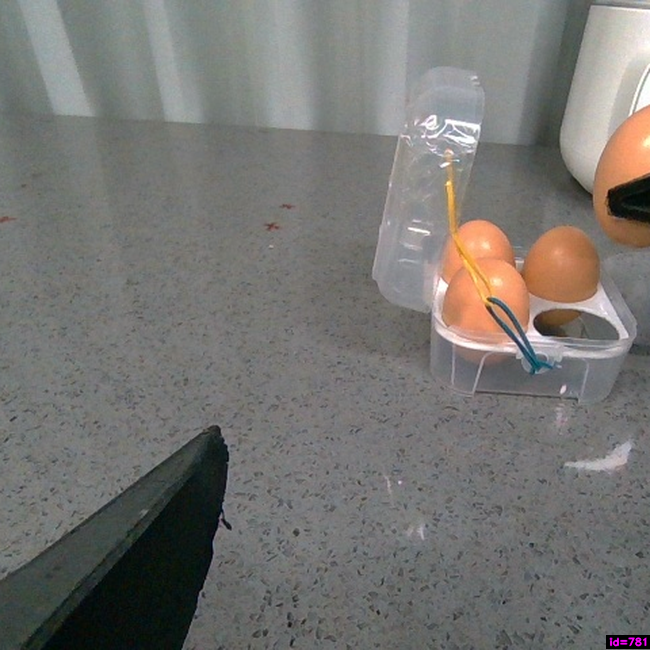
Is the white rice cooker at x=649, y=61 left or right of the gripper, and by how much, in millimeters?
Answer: Right by 189 millimeters
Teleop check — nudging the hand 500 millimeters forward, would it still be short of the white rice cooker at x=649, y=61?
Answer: No
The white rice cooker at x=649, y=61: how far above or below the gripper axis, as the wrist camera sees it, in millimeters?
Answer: Up by 44 millimeters
